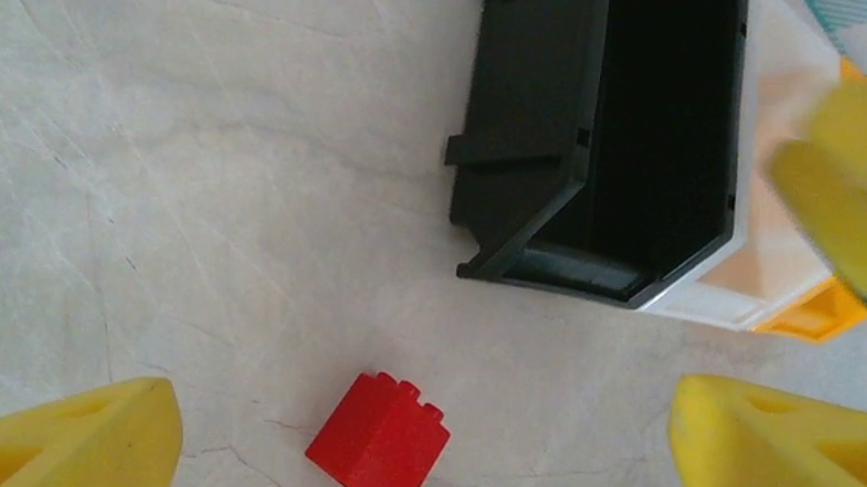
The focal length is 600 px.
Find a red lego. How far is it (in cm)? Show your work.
Pixel: (382, 441)
Edges: (337, 407), (428, 471)
Size in pixels = √((428 − 337)² + (471 − 407)²) = 111 px
Actual size ≈ 4.3 cm
Distance = focal length × actual size / size in pixels = 600 × 4.3 / 111 = 23.2 cm
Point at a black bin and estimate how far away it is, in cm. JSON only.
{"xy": [527, 116], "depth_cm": 24.8}
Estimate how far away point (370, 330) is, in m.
0.253
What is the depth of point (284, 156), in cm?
23.4
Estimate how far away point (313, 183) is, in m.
0.241
